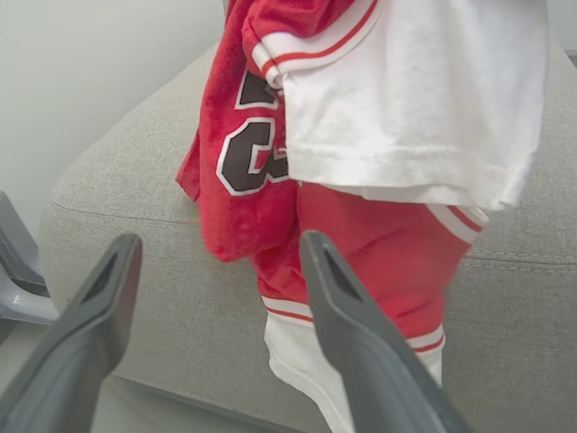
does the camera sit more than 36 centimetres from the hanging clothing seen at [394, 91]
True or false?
false
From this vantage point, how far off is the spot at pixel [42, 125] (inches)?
Somewhere near 27.0 inches.
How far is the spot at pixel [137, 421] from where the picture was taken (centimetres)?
53.9 centimetres, roughly.
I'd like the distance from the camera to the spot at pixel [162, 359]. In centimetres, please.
The camera is 40.1 centimetres from the spot at pixel [162, 359].
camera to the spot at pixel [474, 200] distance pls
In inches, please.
I'd estimate 7.2 inches.
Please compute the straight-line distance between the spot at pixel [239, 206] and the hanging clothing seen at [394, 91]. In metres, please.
~0.095 metres
